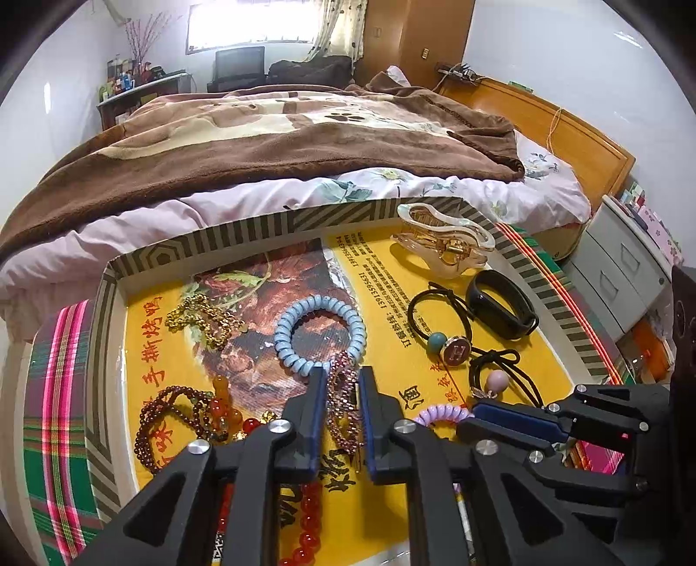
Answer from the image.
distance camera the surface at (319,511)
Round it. 4 in.
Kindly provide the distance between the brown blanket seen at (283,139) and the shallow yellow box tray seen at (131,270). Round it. 19 in.
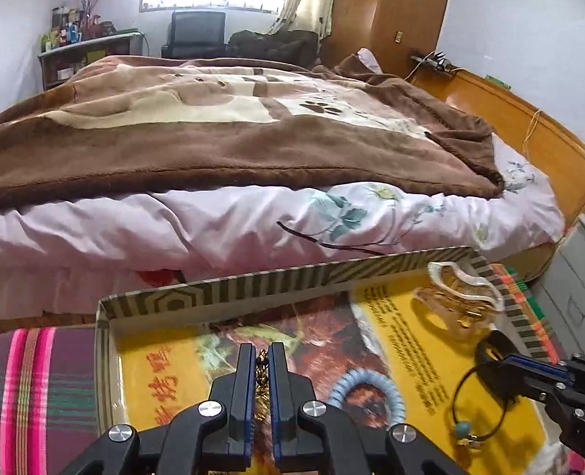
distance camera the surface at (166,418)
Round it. 5 in.
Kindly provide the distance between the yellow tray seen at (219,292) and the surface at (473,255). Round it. 10 in.
